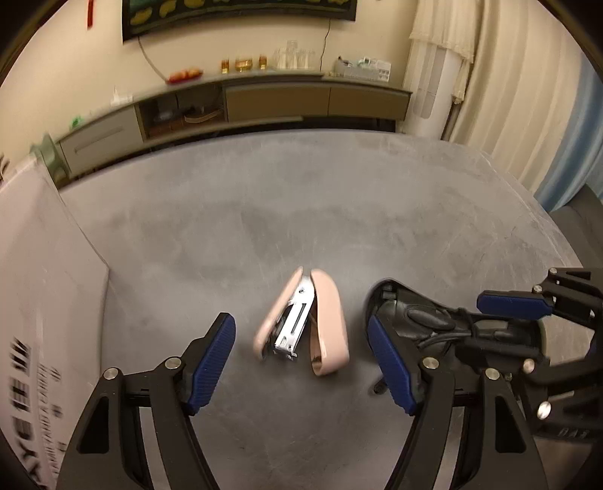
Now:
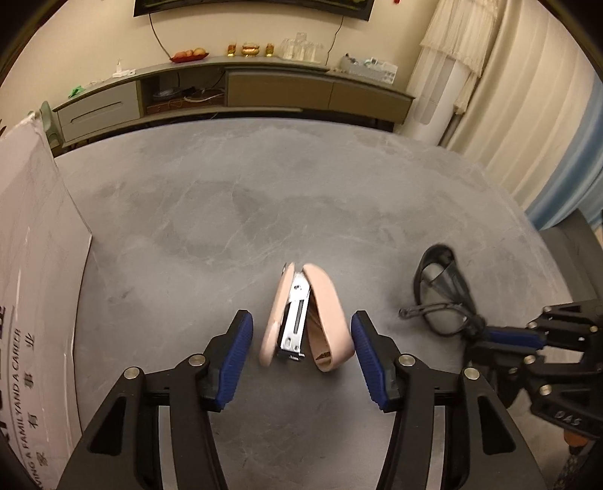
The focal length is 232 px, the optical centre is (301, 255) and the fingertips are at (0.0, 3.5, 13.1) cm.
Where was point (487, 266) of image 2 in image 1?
[501, 258]
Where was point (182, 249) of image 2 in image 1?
[197, 274]
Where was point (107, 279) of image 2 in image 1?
[126, 308]
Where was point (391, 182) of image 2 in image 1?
[397, 185]
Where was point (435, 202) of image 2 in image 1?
[443, 199]
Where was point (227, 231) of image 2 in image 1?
[238, 252]
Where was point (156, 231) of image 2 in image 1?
[169, 258]
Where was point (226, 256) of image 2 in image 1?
[240, 277]
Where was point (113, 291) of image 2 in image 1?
[133, 319]
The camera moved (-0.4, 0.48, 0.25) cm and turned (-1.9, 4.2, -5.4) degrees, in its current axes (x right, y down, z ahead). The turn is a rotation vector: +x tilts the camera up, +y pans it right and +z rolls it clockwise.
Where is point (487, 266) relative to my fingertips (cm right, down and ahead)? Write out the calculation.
Same point in image 1: (501, 258)
Lens distortion: too large to triangulate
Depth ≈ 20.0 cm
Right of the camera ≈ 21.0 cm
Down from the camera ≈ 1.2 cm
From the fingertips = (right, down, depth) - fingertips = (21.0, 1.2, 20.0) - (0.0, 3.5, 13.1) = (21.0, -2.3, 6.9) cm
Between the fingers? no
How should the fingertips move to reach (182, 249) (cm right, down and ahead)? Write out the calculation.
Same point in image 1: (197, 274)
Lens distortion: small
With the camera's turn undone = (197, 274) rotated by (1.9, -4.2, 5.4) degrees = (175, 256)
Shift in x = 175 - 182 = -7 px, too small to triangulate
Depth ≈ 15.0 cm
Right of the camera ≈ -8.5 cm
Down from the camera ≈ -0.4 cm
From the fingertips = (right, down, depth) - fingertips = (-8.5, -0.4, 15.0) - (0.0, 3.5, 13.1) = (-8.5, -3.9, 1.9) cm
Between the fingers? no
